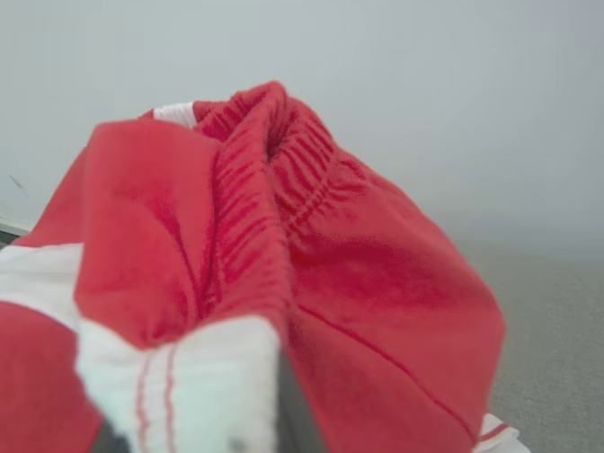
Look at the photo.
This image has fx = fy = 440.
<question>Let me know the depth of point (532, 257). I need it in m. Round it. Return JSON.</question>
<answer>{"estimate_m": 0.54}</answer>
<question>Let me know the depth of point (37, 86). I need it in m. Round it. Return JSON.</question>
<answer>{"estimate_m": 0.57}</answer>
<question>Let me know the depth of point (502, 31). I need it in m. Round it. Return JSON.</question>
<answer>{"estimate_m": 0.44}</answer>
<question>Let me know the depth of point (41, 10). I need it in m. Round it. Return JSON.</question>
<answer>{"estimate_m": 0.51}</answer>
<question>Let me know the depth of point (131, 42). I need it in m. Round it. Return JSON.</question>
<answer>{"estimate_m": 0.51}</answer>
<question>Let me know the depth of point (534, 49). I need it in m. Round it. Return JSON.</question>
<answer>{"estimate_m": 0.44}</answer>
